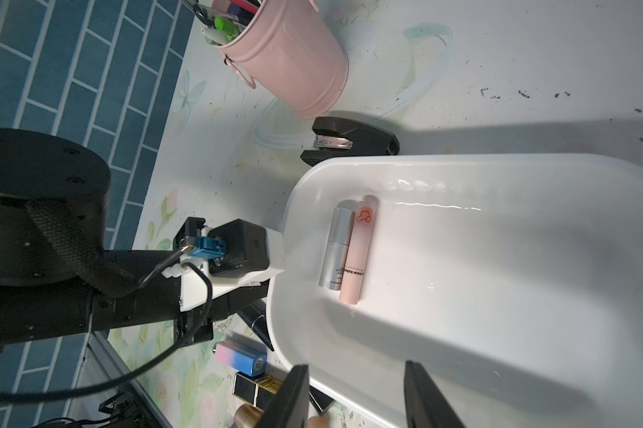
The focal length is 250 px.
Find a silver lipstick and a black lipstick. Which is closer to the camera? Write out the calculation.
Silver lipstick: pixel (338, 247), depth ≈ 24.7 cm
Black lipstick: pixel (256, 314), depth ≈ 29.5 cm
Compare the depths: 24.7 < 29.5
Closer to the camera: silver lipstick
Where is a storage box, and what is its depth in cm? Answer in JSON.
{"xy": [492, 162], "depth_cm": 16.0}
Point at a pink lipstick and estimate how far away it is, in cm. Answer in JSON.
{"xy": [358, 255], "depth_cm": 23.8}
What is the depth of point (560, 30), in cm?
20.3
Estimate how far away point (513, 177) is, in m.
0.168
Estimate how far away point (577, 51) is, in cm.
19.4
